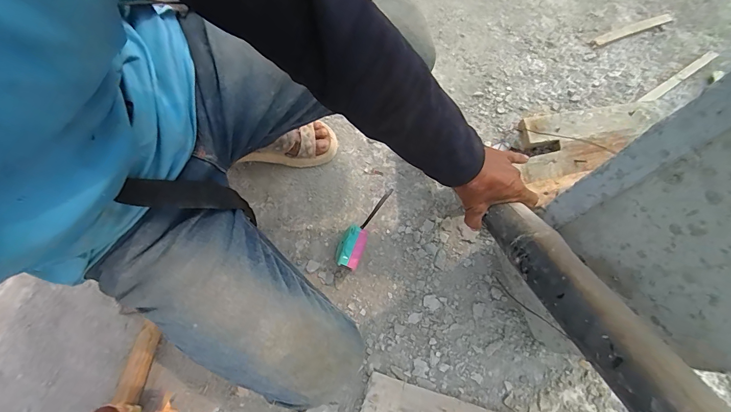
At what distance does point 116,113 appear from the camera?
329 millimetres

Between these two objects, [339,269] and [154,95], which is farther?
[339,269]

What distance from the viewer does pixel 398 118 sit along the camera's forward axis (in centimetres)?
34.9

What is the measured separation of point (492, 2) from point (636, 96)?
0.415 meters

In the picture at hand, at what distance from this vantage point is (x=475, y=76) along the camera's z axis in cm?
82.3

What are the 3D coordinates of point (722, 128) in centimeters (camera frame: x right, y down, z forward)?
(24.7, -5.4, 23.7)

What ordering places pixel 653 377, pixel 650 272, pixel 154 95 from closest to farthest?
pixel 653 377 < pixel 650 272 < pixel 154 95

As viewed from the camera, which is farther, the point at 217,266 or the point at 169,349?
the point at 169,349

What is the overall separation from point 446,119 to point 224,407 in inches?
23.25

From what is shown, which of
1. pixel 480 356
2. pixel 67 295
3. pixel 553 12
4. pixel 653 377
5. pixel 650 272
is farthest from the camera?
pixel 553 12

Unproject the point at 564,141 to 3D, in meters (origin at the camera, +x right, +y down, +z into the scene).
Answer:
(0.395, -0.128, 0.685)

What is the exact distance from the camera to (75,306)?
26.37 inches

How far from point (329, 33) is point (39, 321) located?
78.8 cm

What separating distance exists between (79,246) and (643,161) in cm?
56.8

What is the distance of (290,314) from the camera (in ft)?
1.340

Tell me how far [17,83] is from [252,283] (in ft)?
0.915

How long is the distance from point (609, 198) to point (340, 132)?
551 millimetres

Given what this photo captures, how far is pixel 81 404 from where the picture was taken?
61.4 cm

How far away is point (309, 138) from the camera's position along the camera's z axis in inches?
28.68

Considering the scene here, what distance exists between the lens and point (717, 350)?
0.295 metres

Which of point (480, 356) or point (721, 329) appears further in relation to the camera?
point (480, 356)

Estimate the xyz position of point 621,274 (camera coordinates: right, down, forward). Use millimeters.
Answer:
(276, 73, 372)

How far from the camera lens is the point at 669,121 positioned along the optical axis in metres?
0.269
